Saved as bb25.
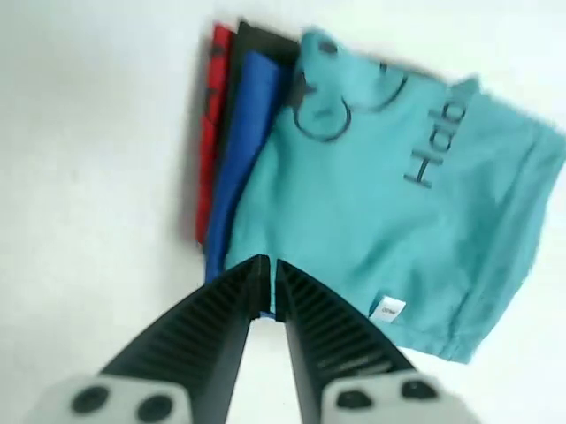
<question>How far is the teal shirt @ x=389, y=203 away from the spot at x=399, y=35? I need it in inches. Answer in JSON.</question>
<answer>{"value_in": 5}</answer>
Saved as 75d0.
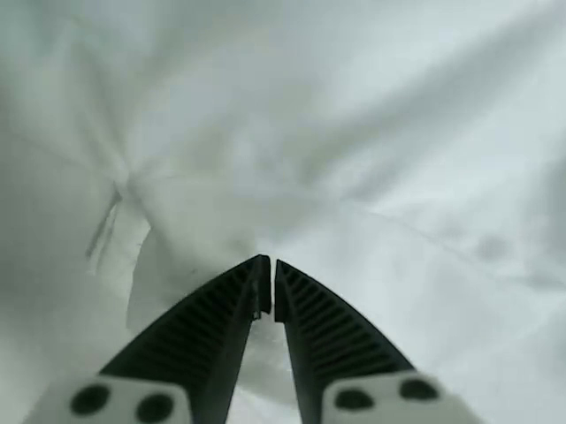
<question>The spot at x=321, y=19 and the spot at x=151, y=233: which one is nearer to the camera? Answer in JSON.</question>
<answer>{"value": "spot at x=321, y=19"}</answer>
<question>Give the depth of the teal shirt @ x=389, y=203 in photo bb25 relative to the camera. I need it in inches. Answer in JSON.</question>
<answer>{"value_in": 9}</answer>
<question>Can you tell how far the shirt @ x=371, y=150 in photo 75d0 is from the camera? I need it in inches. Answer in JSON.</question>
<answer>{"value_in": 5}</answer>
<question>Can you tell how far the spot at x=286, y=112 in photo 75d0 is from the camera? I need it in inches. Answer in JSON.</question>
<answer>{"value_in": 5}</answer>
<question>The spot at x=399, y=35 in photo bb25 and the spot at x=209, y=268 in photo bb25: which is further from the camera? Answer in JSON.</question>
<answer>{"value": "spot at x=399, y=35 in photo bb25"}</answer>
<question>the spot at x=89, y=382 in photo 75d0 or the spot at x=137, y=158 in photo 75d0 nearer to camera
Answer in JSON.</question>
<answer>{"value": "spot at x=89, y=382 in photo 75d0"}</answer>
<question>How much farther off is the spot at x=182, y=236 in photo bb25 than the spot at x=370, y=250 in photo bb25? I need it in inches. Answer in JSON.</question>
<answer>{"value_in": 2}</answer>
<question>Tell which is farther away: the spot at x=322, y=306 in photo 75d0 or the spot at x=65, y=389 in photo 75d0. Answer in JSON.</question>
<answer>{"value": "spot at x=322, y=306 in photo 75d0"}</answer>
